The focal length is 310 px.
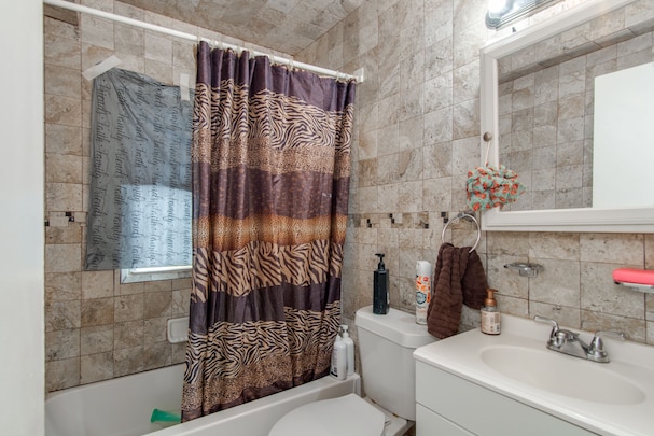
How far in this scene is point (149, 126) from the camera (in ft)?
5.88

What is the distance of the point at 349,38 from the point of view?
75.2 inches

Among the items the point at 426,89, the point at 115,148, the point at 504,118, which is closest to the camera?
the point at 504,118

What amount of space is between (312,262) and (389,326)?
58 cm

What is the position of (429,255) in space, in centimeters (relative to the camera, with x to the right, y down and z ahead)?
(47, 18, 142)

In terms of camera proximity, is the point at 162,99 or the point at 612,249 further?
the point at 162,99

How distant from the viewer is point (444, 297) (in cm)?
119

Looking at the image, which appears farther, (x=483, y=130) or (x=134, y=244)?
(x=134, y=244)

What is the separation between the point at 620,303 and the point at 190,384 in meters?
1.58

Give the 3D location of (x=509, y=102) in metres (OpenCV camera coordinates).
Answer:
(0.67, -0.43, 1.14)

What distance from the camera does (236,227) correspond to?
146 cm

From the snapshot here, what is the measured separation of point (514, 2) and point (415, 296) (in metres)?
1.23

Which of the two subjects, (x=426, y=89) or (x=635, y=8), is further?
(x=426, y=89)

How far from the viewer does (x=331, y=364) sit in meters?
1.72

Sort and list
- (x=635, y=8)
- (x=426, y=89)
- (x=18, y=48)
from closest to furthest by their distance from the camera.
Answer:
1. (x=18, y=48)
2. (x=635, y=8)
3. (x=426, y=89)

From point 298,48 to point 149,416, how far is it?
2595 mm

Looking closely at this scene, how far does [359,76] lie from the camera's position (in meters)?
1.82

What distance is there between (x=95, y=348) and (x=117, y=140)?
1149mm

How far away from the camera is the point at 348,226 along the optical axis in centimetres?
190

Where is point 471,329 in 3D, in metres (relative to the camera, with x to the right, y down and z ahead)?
(0.58, 0.45, 1.22)

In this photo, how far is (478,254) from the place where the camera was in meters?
1.23

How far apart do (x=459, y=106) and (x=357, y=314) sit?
3.43 feet

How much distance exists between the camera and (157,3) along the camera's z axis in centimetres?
183
